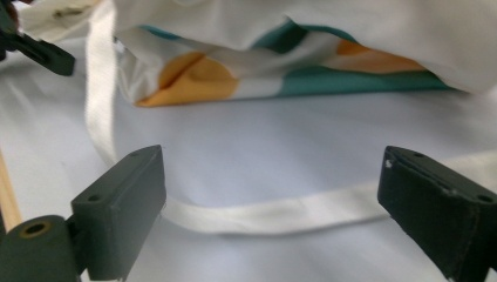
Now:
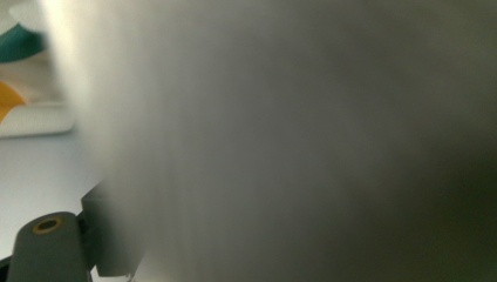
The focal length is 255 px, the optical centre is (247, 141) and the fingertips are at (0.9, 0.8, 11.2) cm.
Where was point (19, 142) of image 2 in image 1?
[237, 105]
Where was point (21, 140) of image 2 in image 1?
[238, 104]
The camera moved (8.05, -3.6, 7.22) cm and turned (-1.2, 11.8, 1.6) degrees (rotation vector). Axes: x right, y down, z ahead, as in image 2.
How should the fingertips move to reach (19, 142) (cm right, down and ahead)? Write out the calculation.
Match in image 1: (237, 105)
Lens distortion: small
Without the rotation = (237, 105) rotated by (1.2, -11.8, -1.6) degrees = (182, 99)
Shift in x = 182 − 19 = 163 px
Pixels from centre = 182 − 247 = -65 px
Depth = (focal length × move right − pixels from centre × move ahead) ÷ shift = (255 × 8.05 − (-65) × 7.22) ÷ 163 = (2052.75 − (-469.3)) ÷ 163 = 2522.05 ÷ 163 = 15.5 cm
Right of the camera = (x − centre x) × depth ÷ focal length = (19 − 247) × 15.5 ÷ 255 = -13.9 cm
Down from the camera = (y − centre y) × depth ÷ focal length = (142 − 141) × 15.5 ÷ 255 = 0.1 cm
From the fingertips = (right, down, depth) − fingertips = (-13.9, 0.1, 15.5) − (0.9, 0.8, 11.2) = (-14.8, -0.7, 4.3) cm
Would the fingertips close on that exact spot? no
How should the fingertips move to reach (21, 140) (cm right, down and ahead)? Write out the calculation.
Match in image 1: (238, 104)
Lens distortion: small
Without the rotation = (238, 104) rotated by (1.2, -11.8, -1.6) degrees = (183, 98)
Shift in x = 183 − 21 = 162 px
Pixels from centre = 183 − 247 = -64 px
Depth = (focal length × move right − pixels from centre × move ahead) ÷ shift = (255 × 8.05 − (-64) × 7.22) ÷ 162 = (2052.75 − (-462.08)) ÷ 162 = 2514.83 ÷ 162 = 15.5 cm
Right of the camera ≈ -13.9 cm
Down from the camera ≈ -0.1 cm
From the fingertips = (right, down, depth) − fingertips = (-13.9, -0.1, 15.5) − (0.9, 0.8, 11.2) = (-14.8, -0.9, 4.3) cm
Would the fingertips close on that exact spot? no
